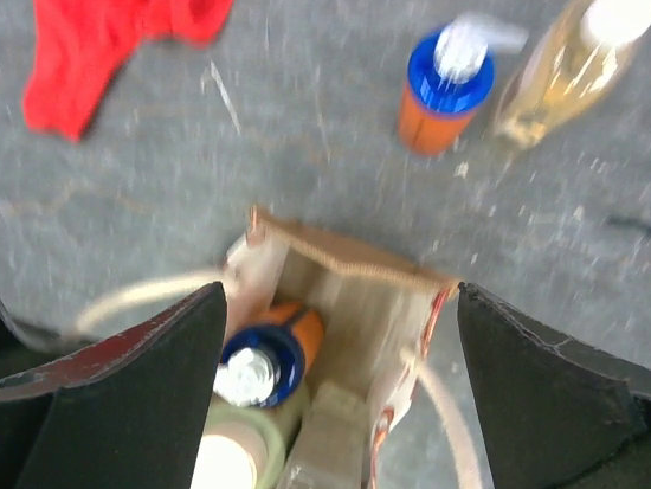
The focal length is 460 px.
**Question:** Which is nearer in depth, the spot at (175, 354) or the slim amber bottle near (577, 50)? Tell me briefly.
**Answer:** The spot at (175, 354), by the look of it.

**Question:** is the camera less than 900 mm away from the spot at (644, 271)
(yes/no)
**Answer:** yes

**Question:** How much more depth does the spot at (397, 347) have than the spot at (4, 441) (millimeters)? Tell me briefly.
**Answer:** About 310 mm further away.

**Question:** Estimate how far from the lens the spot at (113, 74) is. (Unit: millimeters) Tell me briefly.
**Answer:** About 451 mm.

